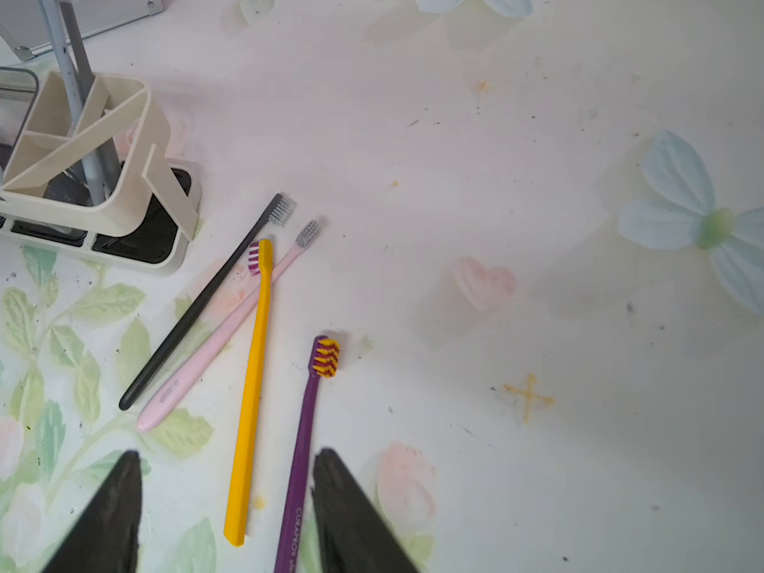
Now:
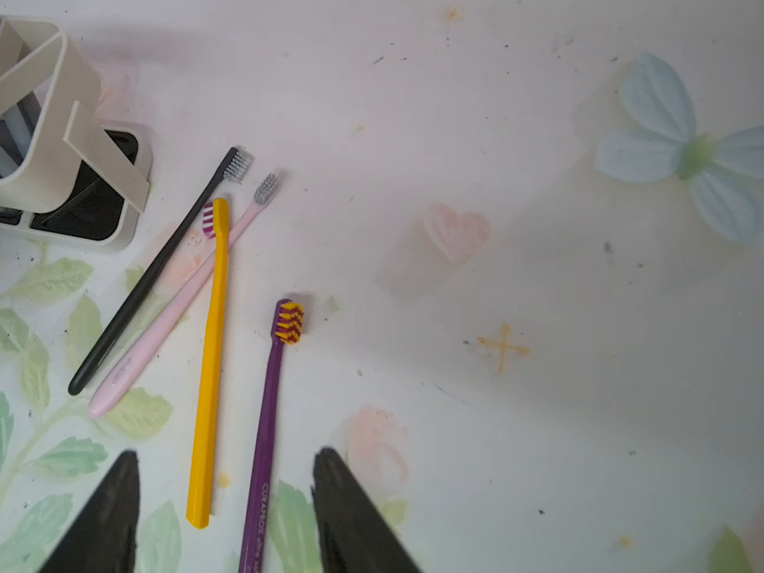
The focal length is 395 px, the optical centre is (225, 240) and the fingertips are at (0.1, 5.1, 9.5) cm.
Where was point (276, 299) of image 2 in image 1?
[314, 335]
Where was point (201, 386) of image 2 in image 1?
[241, 411]
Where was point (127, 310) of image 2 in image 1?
[175, 336]
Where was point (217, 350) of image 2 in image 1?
[258, 379]
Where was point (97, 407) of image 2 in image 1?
[144, 423]
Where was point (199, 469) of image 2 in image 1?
[237, 490]
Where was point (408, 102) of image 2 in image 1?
[441, 163]
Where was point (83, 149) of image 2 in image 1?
[155, 184]
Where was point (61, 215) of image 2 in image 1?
[120, 241]
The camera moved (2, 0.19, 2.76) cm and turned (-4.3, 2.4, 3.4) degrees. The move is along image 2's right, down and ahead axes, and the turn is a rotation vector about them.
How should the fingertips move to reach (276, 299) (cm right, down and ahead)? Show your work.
Same point in image 1: (314, 335)
Lens distortion: small
With the camera's turn undone = (314, 335) rotated by (4.3, -2.4, -3.4) degrees = (300, 299)
Shift in x = 300 - 276 = 24 px
Pixels from centre = 300 - 225 = 75 px
Depth = (focal length × move right - pixels from centre × move ahead) / shift = (395 × 2 - 75 × 2.76) / 24 = (790 - 207) / 24 = 583 / 24 = 24.3 cm
Right of the camera ≈ 3.1 cm
Down from the camera ≈ 3.4 cm
Offset = (right, down, depth) - fingertips = (3.1, 3.4, 24.3) - (0.1, 5.1, 9.5) = (3.0, -1.7, 14.8) cm
Is that point where the fingertips would close? no
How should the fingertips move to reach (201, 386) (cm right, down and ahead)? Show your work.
Same point in image 1: (241, 411)
Lens distortion: small
With the camera's turn undone = (241, 411) rotated by (4.3, -2.4, -3.4) degrees = (233, 376)
Shift in x = 233 - 201 = 32 px
Pixels from centre = 233 - 225 = 8 px
Depth = (focal length × move right - pixels from centre × move ahead) / shift = (395 × 2 - 8 × 2.76) / 32 = (790 - 22.08) / 32 = 767.92 / 32 = 24.0 cm
Right of the camera ≈ -1.5 cm
Down from the camera ≈ 8.2 cm
Offset = (right, down, depth) - fingertips = (-1.5, 8.2, 24.0) - (0.1, 5.1, 9.5) = (-1.6, 3.1, 14.5) cm
Is that point where the fingertips would close? no
